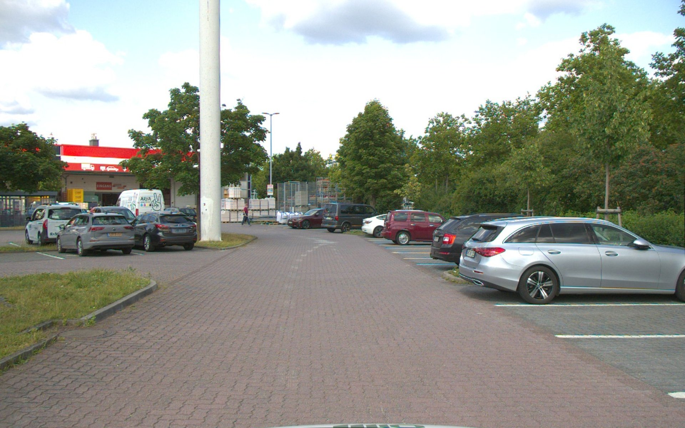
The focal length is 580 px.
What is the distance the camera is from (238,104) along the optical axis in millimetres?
28307

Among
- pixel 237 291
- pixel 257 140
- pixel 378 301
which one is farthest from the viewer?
pixel 257 140

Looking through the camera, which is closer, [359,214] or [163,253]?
[163,253]

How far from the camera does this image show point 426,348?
657 centimetres

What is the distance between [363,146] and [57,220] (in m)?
28.7

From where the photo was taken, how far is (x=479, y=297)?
34.8 feet

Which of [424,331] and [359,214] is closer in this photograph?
[424,331]

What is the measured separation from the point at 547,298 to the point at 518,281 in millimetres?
551

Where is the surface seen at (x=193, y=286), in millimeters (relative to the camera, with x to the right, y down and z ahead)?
(-3116, 1467, 11649)

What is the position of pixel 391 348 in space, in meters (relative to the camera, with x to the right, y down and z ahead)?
(0.49, 1.48, 6.50)

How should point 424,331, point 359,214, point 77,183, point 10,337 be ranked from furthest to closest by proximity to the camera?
point 77,183 → point 359,214 → point 424,331 → point 10,337

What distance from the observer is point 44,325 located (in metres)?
7.21

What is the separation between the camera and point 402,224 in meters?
26.8

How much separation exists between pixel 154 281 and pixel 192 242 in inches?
434

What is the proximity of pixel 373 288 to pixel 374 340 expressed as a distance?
504 centimetres

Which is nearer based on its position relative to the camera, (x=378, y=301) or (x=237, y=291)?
(x=378, y=301)

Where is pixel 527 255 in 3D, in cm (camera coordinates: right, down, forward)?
(310, 74, 993)

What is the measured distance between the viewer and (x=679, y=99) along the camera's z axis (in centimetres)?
2973

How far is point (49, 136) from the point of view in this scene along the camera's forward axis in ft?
78.5

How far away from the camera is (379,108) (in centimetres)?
4775

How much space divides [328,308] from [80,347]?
3.83 m

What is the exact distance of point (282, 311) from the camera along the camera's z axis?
8.90m

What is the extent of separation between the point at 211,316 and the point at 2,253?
56.8ft
